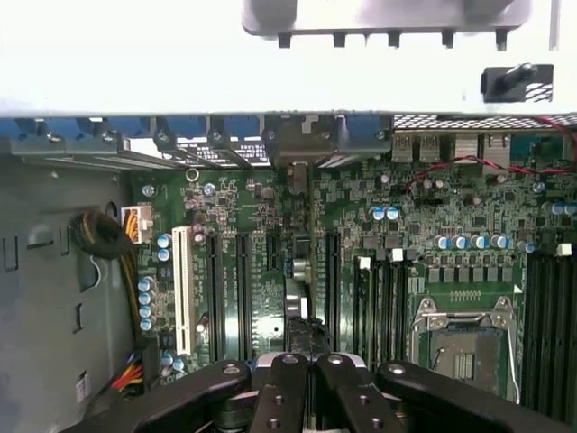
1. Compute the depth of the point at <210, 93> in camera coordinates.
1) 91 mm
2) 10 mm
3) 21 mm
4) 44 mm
1) 91 mm
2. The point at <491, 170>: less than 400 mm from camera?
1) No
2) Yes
2) Yes
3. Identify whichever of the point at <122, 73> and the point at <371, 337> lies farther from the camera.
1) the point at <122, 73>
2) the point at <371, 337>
2) the point at <371, 337>
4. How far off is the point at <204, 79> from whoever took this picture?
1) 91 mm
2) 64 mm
1) 91 mm
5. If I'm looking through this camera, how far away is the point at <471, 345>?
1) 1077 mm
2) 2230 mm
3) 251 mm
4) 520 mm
3) 251 mm
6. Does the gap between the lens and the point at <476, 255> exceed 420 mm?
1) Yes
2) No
2) No
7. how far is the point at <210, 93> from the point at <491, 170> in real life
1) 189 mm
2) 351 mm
1) 189 mm
